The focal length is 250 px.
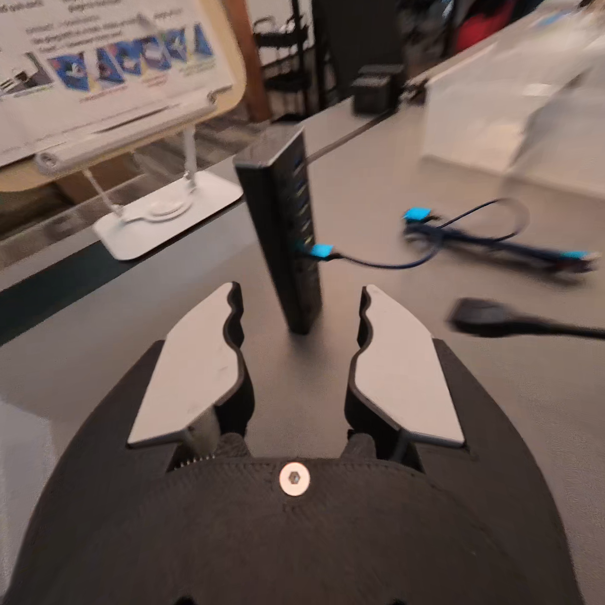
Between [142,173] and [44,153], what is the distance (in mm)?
2664

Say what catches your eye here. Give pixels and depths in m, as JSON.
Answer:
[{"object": "white box", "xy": [523, 147], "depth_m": 0.338}, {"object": "black USB hub", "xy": [281, 212], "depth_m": 0.147}, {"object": "stand", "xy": [114, 65], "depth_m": 0.268}, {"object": "blue plug", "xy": [322, 252], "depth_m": 0.196}]

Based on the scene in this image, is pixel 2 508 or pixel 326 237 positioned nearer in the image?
pixel 2 508

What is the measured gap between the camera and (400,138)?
1.634 feet

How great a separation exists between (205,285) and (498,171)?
45.2 centimetres

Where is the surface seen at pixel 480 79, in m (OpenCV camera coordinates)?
(0.317, -0.397, 0.452)

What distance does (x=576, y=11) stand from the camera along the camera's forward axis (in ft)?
3.461

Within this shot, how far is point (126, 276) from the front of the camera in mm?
343

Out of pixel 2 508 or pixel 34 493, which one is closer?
pixel 2 508

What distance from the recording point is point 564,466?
16.5cm

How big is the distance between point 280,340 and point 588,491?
23.3cm

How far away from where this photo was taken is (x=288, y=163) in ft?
0.456

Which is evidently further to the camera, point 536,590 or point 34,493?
point 34,493

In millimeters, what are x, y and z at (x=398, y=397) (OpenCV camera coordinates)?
(27, 26, 70)

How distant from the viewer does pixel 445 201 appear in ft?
1.165

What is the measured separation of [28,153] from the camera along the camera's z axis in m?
0.244

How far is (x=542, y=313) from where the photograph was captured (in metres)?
0.233

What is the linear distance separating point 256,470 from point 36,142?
1.206ft
